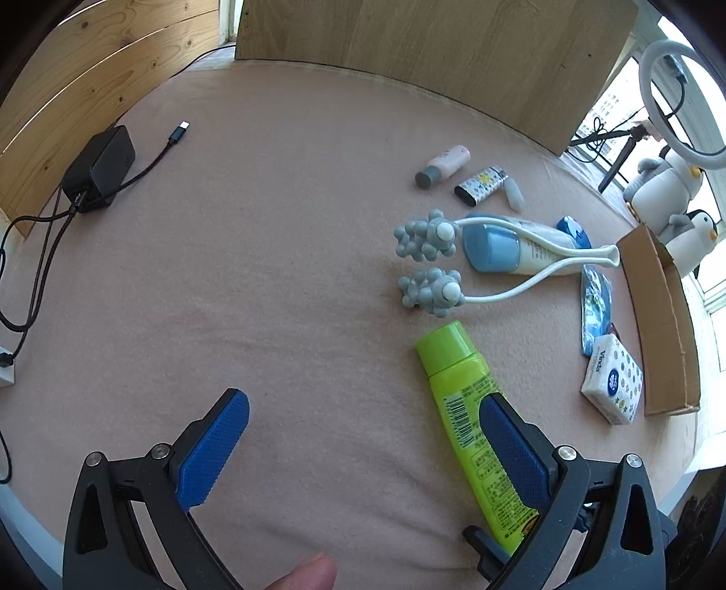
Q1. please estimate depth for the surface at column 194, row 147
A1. Around 17.4 centimetres.

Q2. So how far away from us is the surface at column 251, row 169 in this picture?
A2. Around 17.5 centimetres.

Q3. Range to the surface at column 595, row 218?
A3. Its depth is about 29.1 centimetres.

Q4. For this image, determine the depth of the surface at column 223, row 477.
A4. I'd say 10.4 centimetres.

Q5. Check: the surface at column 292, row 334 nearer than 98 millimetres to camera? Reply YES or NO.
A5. NO.

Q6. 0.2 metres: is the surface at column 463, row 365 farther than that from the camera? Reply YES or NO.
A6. NO.

